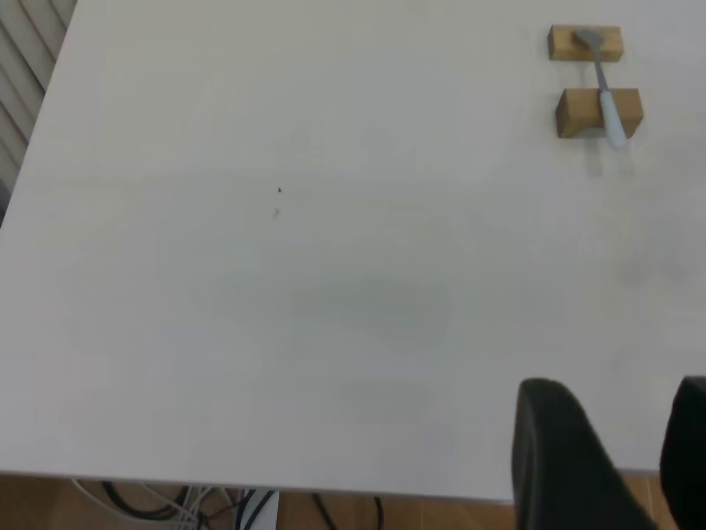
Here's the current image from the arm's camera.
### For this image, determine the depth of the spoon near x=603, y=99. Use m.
0.541 m

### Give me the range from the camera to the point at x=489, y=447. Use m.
0.460 m

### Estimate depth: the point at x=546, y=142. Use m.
0.563 m

